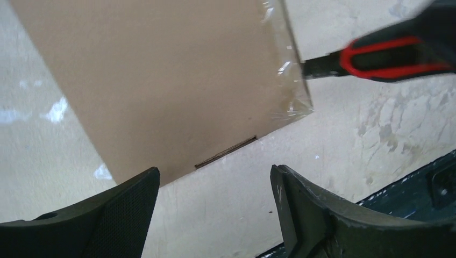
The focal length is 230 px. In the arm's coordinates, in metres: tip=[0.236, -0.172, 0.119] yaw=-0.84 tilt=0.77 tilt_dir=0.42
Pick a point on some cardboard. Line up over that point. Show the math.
Cardboard: pixel (165, 65)
Going straight down, the gripper lands at: (205, 153)
Error right in the picture ≈ -0.030 m
Error up in the picture ≈ 0.070 m
Picture right, in the arm's axes = (cos(yaw), sin(yaw)) = (cos(-0.84), sin(-0.84)) = (0.667, -0.745)
Picture up, in the arm's axes = (-sin(yaw), cos(yaw)) = (0.745, 0.667)
Move = error right × picture right + error up × picture up = -0.030 × (0.667, -0.745) + 0.070 × (0.745, 0.667) = (0.032, 0.069) m
New position = tip + move = (0.236, -0.172) + (0.032, 0.069) = (0.268, -0.103) m
Length of the move = √(0.032² + 0.069²) = 0.076 m
Lined up already (within 0.02 m)? 0.076 ≥ 0.02, so no
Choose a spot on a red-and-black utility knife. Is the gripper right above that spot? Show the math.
Red-and-black utility knife: pixel (386, 56)
Going straight down, the gripper lands at: (205, 153)
Error right in the picture ≈ 0.088 m
Error up in the picture ≈ 0.069 m
Picture right, in the arm's axes = (cos(yaw), sin(yaw)) = (cos(-0.84), sin(-0.84)) = (0.667, -0.745)
Picture up, in the arm's axes = (-sin(yaw), cos(yaw)) = (0.745, 0.667)
Move = error right × picture right + error up × picture up = 0.088 × (0.667, -0.745) + 0.069 × (0.745, 0.667) = (0.110, -0.020) m
New position = tip + move = (0.236, -0.172) + (0.110, -0.020) = (0.346, -0.192) m
Length of the move = √(0.110² + (-0.020)²) = 0.112 m
Lined up (within 0.02 m)? 0.112 ≥ 0.02, so no
